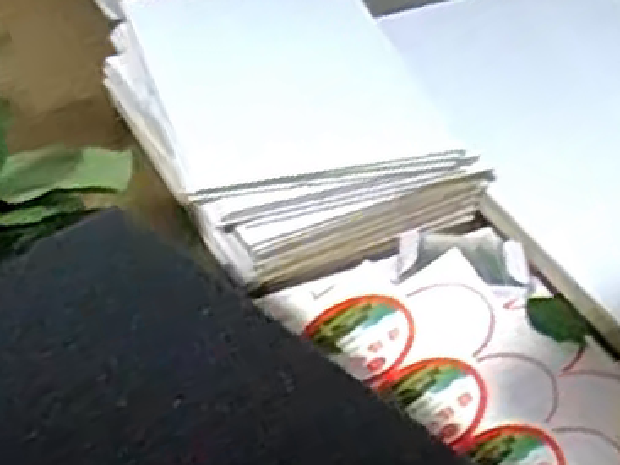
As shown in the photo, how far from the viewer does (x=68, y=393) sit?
374 millimetres

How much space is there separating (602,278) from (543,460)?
8.04 inches

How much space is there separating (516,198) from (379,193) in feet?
0.525

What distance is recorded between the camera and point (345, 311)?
601 mm

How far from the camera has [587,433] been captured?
560 millimetres

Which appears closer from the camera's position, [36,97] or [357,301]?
[357,301]

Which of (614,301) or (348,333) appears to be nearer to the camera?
(348,333)

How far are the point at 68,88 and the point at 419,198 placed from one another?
10.68 inches

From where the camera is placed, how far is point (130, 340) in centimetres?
38.7

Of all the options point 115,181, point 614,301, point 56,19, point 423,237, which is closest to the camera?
point 115,181

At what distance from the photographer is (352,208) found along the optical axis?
609 millimetres

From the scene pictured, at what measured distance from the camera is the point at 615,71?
0.770 m

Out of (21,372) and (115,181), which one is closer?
(21,372)

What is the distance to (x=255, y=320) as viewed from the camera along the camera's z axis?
394 mm

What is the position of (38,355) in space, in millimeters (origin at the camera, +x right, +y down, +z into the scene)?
(-95, 43, 378)

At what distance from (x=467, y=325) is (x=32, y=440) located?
29.5cm

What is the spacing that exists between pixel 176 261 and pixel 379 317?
219mm

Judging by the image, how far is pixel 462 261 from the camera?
0.619 metres

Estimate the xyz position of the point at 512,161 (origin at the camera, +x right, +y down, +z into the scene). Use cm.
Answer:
(13.9, -4.9, 75.0)

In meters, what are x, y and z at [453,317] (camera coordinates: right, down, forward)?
(0.079, 0.046, 0.599)

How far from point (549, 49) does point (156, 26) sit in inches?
11.29

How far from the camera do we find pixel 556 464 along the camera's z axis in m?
0.540

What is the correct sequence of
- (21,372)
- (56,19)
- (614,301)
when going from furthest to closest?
(56,19)
(614,301)
(21,372)
